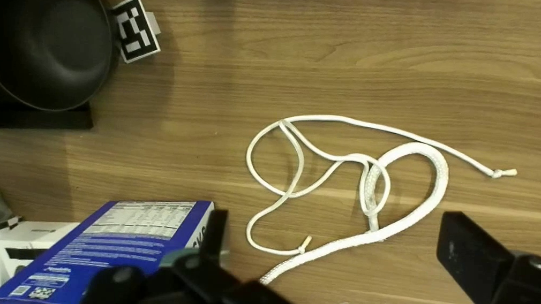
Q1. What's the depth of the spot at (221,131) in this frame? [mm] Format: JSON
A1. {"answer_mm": 530}

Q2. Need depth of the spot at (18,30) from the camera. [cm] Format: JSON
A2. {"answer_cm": 49.2}

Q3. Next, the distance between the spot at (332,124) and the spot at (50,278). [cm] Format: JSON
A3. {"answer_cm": 36.7}

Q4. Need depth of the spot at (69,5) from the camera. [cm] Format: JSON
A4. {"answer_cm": 49.3}

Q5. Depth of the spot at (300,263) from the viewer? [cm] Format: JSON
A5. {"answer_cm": 57.4}

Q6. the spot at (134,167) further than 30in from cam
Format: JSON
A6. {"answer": false}

